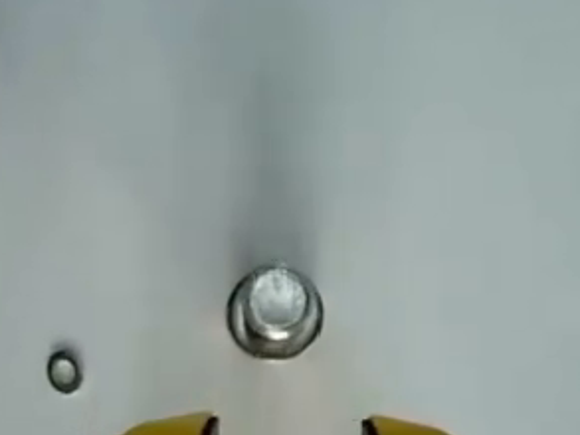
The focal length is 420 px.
Query: How far from the camera would you say the point at 60,244 is?
A) 839 mm
B) 292 mm
C) 495 mm
D) 173 mm
Result: D)
Query: Who is nearer to the camera, the point at 24,86 or the point at 99,420?
A) the point at 99,420
B) the point at 24,86
Result: A)
Query: How far would I have to move to get from the point at 60,244 to the point at 155,186 in a straight line?
A) 108 mm
B) 26 mm
C) 53 mm
Result: C)
Query: Estimate depth: the point at 155,186.
A) 182 mm
B) 281 mm
Result: A)
Query: what is distance of the point at 115,28 to the camera
A) 209 mm
B) 97 mm
Result: A)
Query: At what distance from the camera does the point at 557,180 appear?
A) 41 mm
B) 89 mm
C) 191 mm
Result: C)
Query: depth of the point at 379,111
A) 197 mm
B) 137 mm
Result: A)
